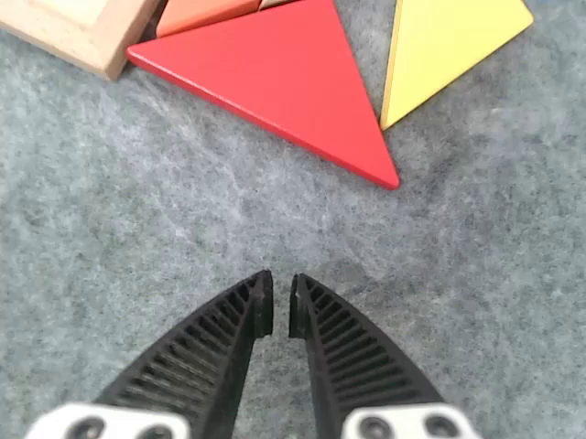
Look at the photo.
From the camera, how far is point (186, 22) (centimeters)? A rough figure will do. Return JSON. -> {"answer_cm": 13}
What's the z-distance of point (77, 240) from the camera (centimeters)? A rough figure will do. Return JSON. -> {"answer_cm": 13}
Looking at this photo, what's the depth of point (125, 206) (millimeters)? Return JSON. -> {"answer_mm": 129}
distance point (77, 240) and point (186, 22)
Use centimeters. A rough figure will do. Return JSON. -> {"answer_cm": 7}
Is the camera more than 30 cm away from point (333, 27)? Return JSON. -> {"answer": false}
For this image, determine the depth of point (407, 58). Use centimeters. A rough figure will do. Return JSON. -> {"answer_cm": 14}
